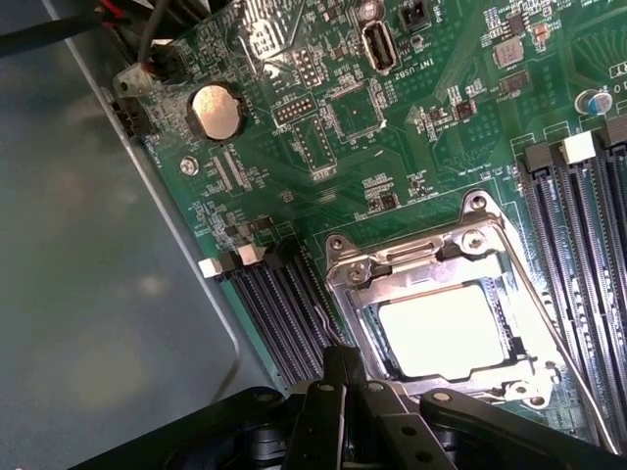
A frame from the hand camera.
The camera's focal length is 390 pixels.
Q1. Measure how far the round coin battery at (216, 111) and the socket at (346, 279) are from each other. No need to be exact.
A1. 8cm

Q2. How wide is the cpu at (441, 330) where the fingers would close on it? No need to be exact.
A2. 4cm

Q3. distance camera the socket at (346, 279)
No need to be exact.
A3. 16cm

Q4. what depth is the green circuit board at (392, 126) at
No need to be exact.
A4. 14cm

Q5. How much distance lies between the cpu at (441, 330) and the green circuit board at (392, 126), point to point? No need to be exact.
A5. 8cm

